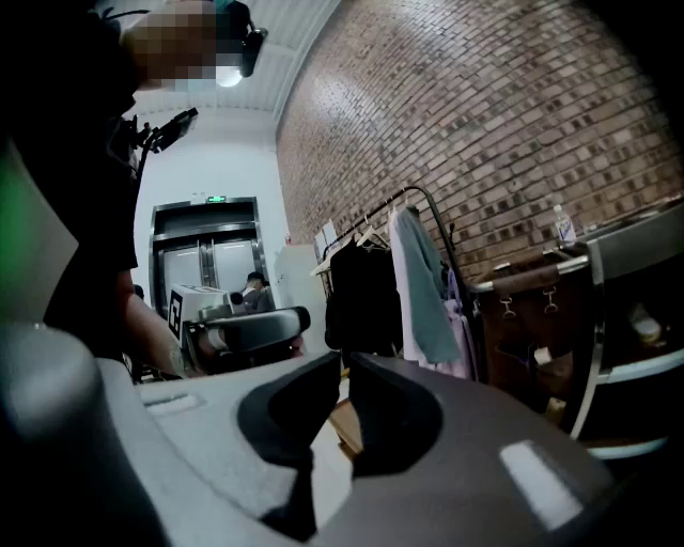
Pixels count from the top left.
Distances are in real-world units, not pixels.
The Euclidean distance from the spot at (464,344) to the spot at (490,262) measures 0.42 metres.
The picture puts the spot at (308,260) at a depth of 1.95 metres.
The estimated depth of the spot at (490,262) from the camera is 0.61 metres.
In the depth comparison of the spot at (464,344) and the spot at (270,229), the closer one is the spot at (464,344).
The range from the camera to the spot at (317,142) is 1.58 metres.
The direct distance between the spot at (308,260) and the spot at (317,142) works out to 1.43 metres.
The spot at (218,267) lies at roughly 2.26 metres from the camera.
